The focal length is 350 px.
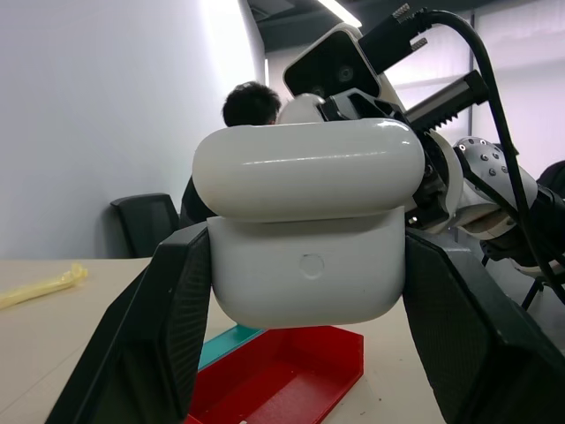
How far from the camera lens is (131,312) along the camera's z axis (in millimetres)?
64

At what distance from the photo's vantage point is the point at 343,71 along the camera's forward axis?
0.612ft

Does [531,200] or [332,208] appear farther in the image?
[531,200]

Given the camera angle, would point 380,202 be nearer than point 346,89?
Yes

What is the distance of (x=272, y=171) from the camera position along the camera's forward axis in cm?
7.8

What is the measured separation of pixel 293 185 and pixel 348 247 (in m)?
0.022

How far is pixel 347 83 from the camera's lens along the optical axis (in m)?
0.187

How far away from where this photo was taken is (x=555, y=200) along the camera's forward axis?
0.894 ft

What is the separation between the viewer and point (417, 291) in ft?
0.279

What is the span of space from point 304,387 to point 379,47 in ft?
0.900

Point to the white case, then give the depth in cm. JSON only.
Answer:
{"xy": [307, 251], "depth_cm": 8.7}

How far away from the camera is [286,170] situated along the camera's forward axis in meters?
0.078

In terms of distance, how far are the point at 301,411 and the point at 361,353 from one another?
81mm

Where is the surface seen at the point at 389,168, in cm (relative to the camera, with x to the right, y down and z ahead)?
(2.4, -1.0, 7.7)

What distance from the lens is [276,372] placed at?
12.82 inches

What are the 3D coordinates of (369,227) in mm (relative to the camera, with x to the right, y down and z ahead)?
(22, 3, 86)

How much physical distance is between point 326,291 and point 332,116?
0.314 ft

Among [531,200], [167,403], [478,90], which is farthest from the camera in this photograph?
[531,200]
